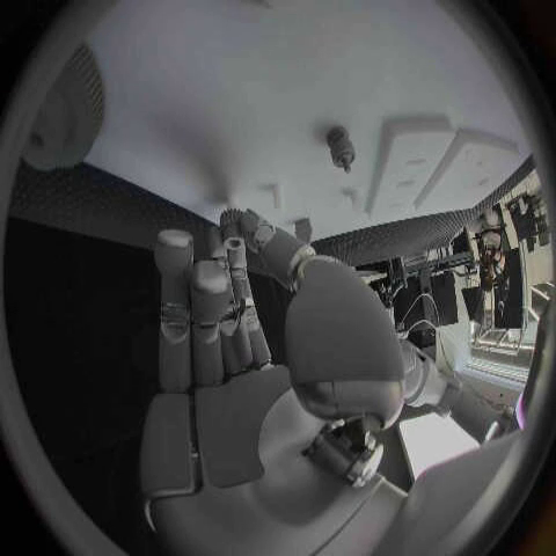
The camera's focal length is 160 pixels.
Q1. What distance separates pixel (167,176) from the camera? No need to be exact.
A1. ~3 in

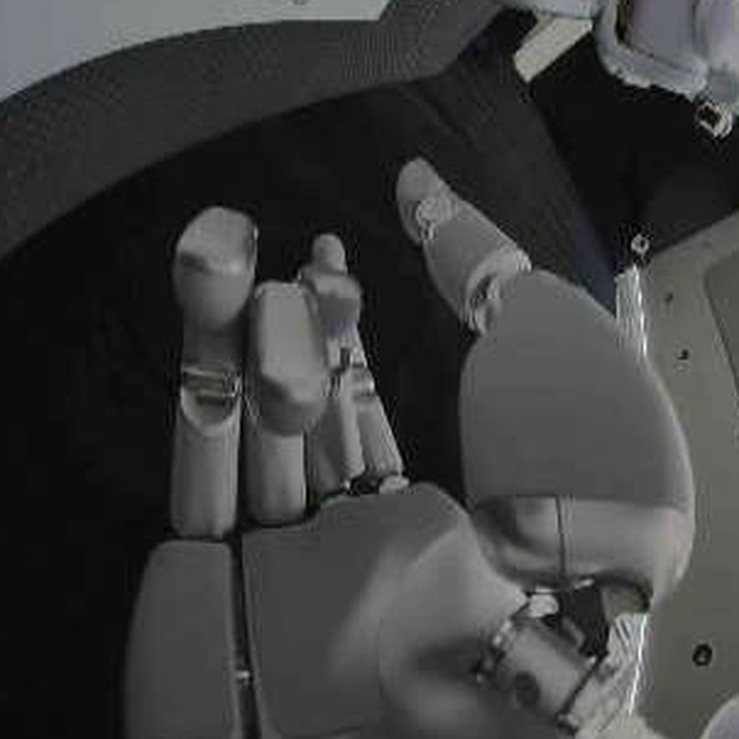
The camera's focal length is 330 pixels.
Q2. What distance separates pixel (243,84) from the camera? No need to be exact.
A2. ~10 in

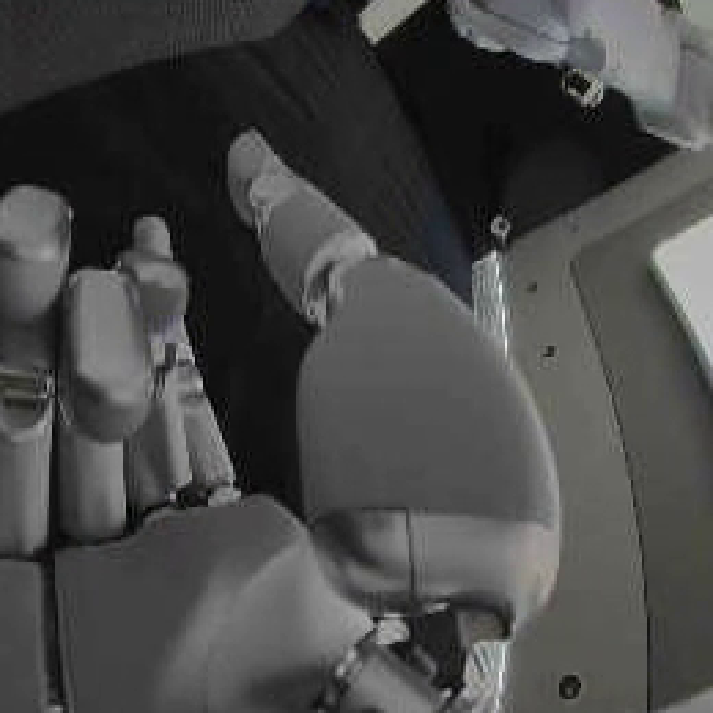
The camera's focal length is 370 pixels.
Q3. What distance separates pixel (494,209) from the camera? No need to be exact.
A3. ~111 in

